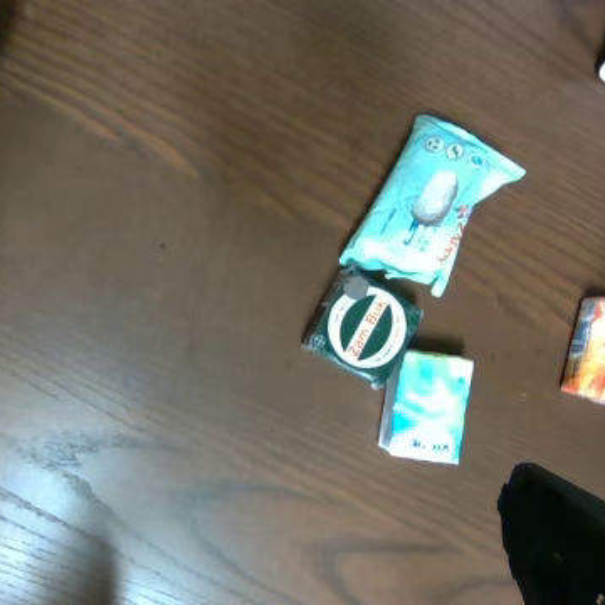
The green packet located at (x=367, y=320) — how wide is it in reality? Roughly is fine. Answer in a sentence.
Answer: My estimate is 7 cm.
